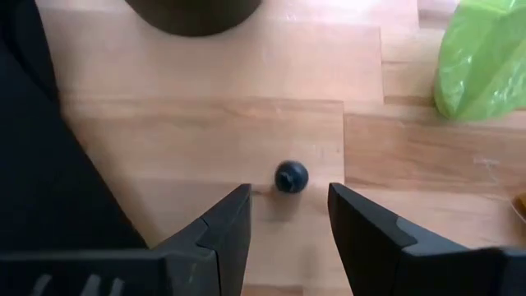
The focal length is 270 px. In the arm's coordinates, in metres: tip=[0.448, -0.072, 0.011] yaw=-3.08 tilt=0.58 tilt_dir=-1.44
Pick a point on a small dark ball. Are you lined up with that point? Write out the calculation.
Small dark ball: pixel (291, 177)
Spot straight below the gripper: (292, 195)
Gap right in the picture: about -0.001 m
Gap up in the picture: about 0.008 m
Picture right, in the arm's axes = (cos(yaw), sin(yaw)) = (cos(-3.08), sin(-3.08)) = (-0.998, -0.062)
Picture up, in the arm's axes = (-sin(yaw), cos(yaw)) = (0.062, -0.998)
Move = gap right * picture right + gap up * picture up = -0.001 * (-0.998, -0.062) + 0.008 * (0.062, -0.998) = (0.001, -0.008) m
New position = tip + move = (0.448, -0.072) + (0.001, -0.008) = (0.449, -0.080) m
Length of the move = sqrt(0.001^2 + (-0.008)^2) = 0.008 m
Lined up (within 0.02 m)? 0.008 < 0.02, so yes
